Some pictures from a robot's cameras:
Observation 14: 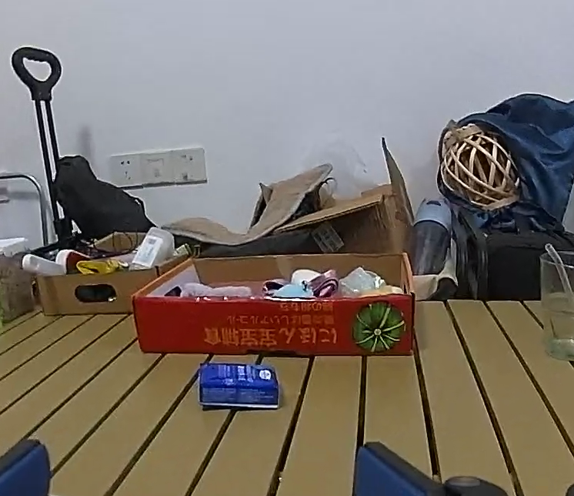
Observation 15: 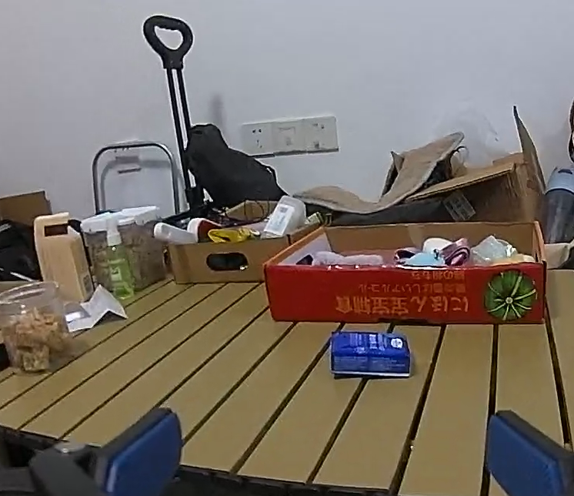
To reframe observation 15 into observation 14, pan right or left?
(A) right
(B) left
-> (A)
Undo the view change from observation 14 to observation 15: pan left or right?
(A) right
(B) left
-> (A)
